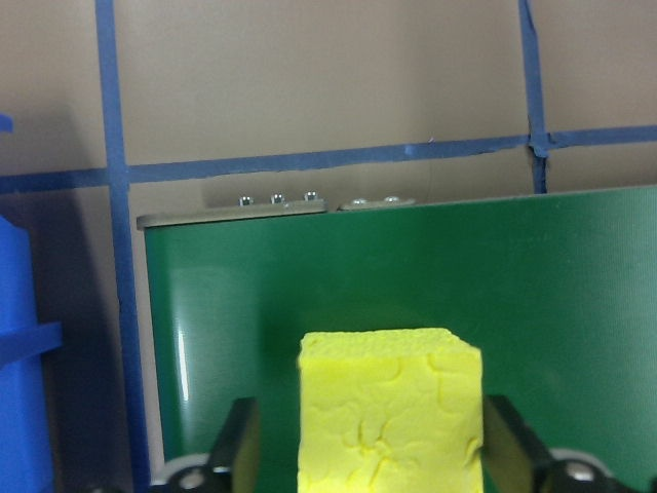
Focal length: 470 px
the surface at 133,374 depth (from camera): 265 mm.
the surface at 146,397 depth (from camera): 265 mm.
depth of the surface at 391,266: 205 mm.
range to the surface at 322,478: 143 mm.
